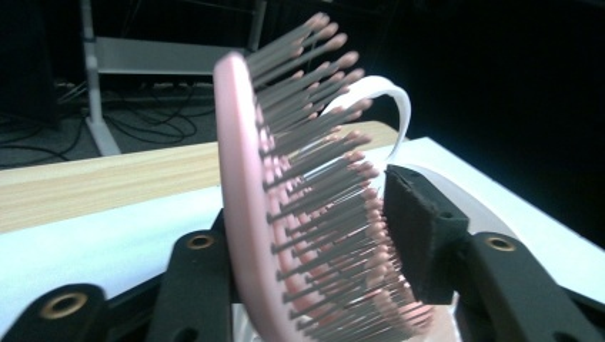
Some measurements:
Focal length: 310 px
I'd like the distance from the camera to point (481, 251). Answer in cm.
6.7 cm
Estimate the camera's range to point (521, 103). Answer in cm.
100.7 cm
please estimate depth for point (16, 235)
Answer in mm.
199 mm
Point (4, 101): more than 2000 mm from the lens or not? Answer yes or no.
no
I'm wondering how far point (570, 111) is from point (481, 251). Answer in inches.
45.8 in
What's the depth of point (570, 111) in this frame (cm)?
92.2 cm
